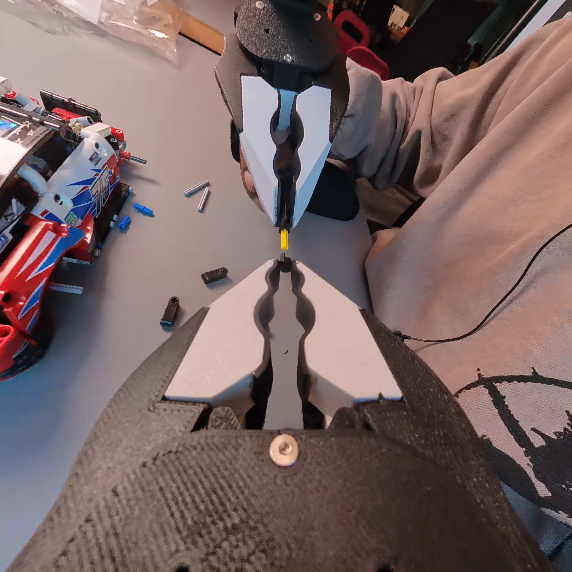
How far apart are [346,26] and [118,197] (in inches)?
59.72

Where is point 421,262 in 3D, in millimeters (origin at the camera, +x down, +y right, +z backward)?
(-24, 138, -244)

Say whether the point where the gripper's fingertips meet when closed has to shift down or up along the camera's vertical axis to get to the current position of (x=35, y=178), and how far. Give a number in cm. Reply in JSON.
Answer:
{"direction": "up", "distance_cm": 4.8}

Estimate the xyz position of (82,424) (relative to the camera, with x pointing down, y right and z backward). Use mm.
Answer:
(78, -115, -135)

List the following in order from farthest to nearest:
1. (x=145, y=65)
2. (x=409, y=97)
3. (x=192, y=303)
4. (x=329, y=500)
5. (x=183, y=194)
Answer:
1. (x=145, y=65)
2. (x=409, y=97)
3. (x=183, y=194)
4. (x=192, y=303)
5. (x=329, y=500)

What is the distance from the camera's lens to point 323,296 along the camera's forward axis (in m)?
0.103

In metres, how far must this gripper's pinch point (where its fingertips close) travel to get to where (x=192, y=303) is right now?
0.095

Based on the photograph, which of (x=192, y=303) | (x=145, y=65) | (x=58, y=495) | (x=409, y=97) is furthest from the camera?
(x=145, y=65)

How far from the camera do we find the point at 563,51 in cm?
22.2

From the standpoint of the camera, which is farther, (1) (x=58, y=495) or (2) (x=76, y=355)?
(2) (x=76, y=355)

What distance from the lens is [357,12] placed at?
345.5 cm

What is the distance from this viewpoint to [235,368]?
0.235 feet

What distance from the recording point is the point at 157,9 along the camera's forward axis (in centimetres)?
39.3

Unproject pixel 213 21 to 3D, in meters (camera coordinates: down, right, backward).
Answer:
(-0.548, -0.150, -0.497)

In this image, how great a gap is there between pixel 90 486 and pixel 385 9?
17.241ft

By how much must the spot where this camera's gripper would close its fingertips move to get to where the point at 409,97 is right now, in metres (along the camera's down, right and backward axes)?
(-0.243, 0.169, -0.176)

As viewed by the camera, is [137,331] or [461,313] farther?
[461,313]

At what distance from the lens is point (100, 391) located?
0.146 m

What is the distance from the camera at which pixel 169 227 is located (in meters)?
0.230

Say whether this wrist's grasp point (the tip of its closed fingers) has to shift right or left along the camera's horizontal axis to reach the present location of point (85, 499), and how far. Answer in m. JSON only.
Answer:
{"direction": "left", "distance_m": 0.039}

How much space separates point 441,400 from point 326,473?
3.8cm

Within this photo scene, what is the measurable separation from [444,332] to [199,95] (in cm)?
47.4

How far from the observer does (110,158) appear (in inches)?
7.85

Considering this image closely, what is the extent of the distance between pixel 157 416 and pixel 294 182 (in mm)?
150

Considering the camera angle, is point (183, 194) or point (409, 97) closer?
point (183, 194)

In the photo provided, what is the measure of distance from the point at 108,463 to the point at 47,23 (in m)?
0.540

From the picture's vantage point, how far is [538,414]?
0.495 ft
